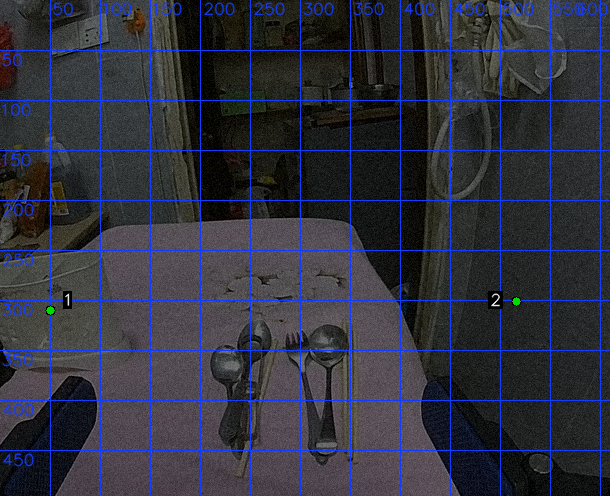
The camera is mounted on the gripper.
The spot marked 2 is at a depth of 86 centimeters.
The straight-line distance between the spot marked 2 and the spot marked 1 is 97 centimeters.
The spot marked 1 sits 34 centimeters from the camera.
